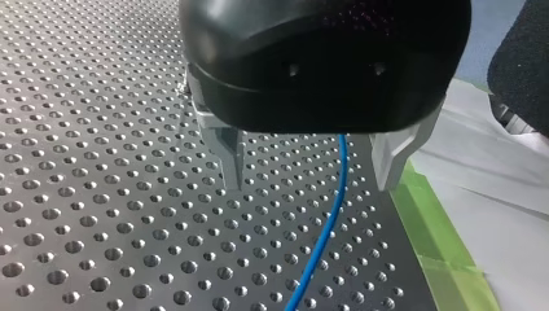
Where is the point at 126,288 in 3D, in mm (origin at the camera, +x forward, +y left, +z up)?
(195, 75, -60)

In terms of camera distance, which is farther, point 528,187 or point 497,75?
point 497,75

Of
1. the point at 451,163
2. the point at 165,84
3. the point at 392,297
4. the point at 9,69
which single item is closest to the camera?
the point at 392,297

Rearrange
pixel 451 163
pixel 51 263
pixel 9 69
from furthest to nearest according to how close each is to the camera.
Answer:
pixel 451 163 → pixel 9 69 → pixel 51 263

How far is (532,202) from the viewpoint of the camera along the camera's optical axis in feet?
1.383

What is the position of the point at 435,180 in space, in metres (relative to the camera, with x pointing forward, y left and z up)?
(0.387, -0.154, -0.013)

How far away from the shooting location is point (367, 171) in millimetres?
359

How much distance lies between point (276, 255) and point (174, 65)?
272 mm

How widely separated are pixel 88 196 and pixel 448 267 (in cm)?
24.5

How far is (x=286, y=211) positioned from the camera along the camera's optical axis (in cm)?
27.9

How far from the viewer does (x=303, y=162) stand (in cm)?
34.0

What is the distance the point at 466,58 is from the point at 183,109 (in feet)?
2.587

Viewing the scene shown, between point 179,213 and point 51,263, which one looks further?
point 179,213

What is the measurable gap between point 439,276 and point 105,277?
21.0cm

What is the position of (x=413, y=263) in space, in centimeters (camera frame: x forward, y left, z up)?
(27.3, -9.3, -6.6)

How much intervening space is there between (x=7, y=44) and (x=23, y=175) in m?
0.196

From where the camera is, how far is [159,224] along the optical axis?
0.770ft

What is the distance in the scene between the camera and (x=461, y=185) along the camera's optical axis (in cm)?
39.6

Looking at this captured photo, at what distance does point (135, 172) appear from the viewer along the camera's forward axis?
268 millimetres

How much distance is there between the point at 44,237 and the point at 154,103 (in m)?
0.178

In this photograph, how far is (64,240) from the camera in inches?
8.16

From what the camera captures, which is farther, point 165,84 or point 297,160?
point 165,84

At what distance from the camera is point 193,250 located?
22.6cm
